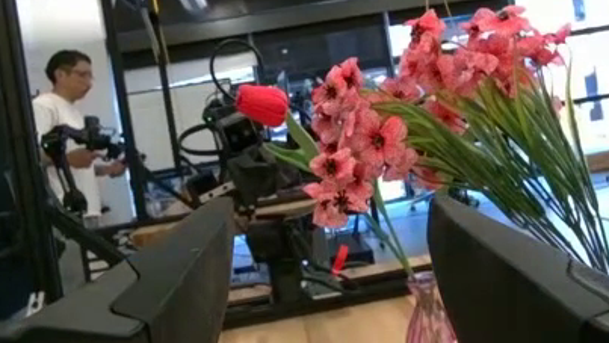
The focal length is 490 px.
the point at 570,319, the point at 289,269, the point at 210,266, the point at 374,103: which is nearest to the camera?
the point at 570,319

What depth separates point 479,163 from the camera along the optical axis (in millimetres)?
350

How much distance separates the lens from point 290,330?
2.388ft

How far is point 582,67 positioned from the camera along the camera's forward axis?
4700 mm

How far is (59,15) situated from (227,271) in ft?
13.732

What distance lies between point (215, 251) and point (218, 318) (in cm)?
1.5

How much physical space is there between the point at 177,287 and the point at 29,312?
784mm

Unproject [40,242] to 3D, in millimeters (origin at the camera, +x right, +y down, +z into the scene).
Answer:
(-396, 106, 733)

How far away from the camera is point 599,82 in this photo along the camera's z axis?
4.699 m

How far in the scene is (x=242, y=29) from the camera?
178.41 inches

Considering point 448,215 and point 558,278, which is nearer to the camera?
point 558,278

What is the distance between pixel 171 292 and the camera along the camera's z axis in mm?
66

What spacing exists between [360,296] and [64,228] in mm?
467

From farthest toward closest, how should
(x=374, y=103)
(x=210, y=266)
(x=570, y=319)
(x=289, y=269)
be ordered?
(x=289, y=269) → (x=374, y=103) → (x=210, y=266) → (x=570, y=319)

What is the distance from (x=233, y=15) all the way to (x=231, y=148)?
4.185 meters

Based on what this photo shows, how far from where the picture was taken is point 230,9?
4.533m

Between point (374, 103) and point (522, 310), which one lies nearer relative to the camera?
point (522, 310)

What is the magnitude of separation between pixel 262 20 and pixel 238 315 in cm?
412.2

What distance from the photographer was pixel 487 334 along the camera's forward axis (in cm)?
8.4

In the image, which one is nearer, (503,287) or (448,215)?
(503,287)

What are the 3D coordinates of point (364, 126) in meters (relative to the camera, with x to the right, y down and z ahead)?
(0.041, -0.031, 0.333)

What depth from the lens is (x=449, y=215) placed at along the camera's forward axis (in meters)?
0.097

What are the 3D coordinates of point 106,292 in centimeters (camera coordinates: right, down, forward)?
(-2.6, 1.6, 6.5)
